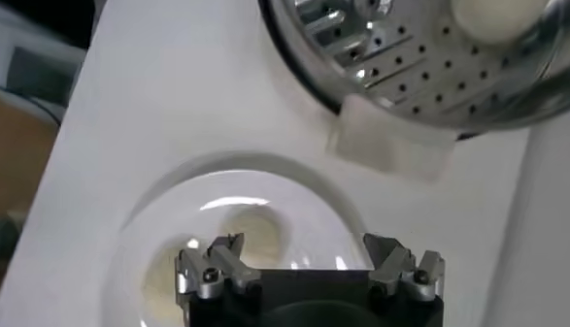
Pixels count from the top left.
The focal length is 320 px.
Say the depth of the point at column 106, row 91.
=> 15.6 inches.
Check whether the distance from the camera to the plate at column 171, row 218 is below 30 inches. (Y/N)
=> Y.
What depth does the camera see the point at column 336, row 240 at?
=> 15.6 inches.
